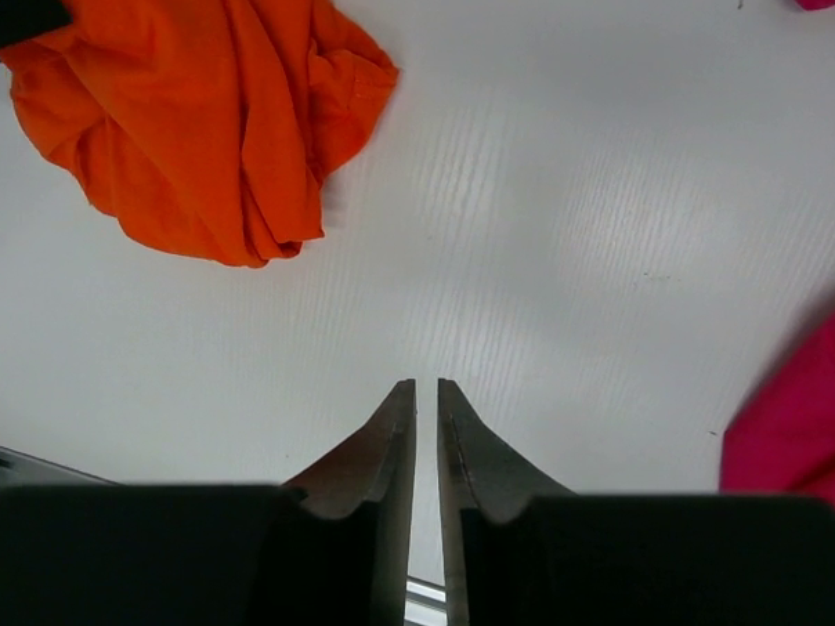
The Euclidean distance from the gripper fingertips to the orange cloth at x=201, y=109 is 22 cm.
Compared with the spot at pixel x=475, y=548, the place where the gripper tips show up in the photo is higher.
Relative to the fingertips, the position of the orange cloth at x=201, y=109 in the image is higher.
